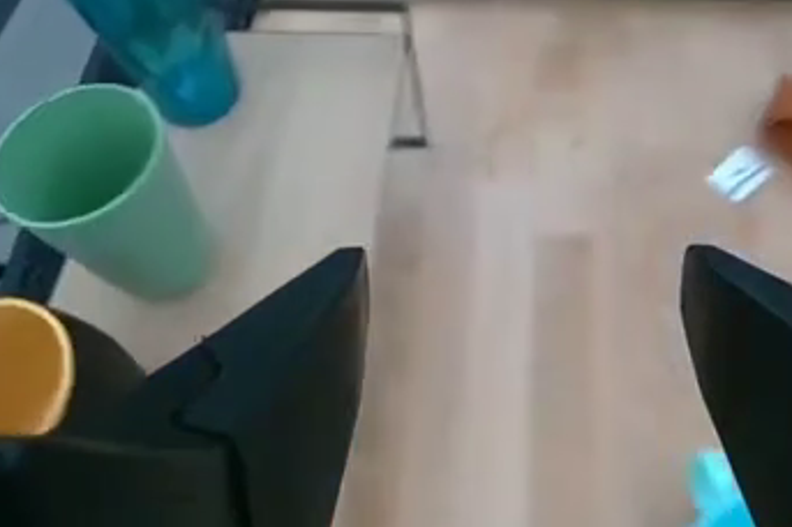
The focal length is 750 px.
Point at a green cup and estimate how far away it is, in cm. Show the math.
Position in the image: (88, 183)
Edge pixels: (52, 98), (131, 293)
Size in pixels = √((131 − 52)² + (293 − 98)²) = 210 px
Actual size ≈ 11.7 cm
Distance = focal length × actual size / size in pixels = 750 × 11.7 / 210 = 41.8 cm
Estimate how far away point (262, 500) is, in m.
0.07
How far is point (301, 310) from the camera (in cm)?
8.3
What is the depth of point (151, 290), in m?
0.44
